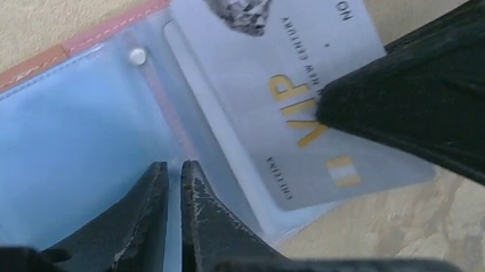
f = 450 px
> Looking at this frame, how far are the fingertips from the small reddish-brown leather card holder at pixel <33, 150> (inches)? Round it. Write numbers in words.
two inches
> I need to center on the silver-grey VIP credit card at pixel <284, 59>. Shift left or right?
right
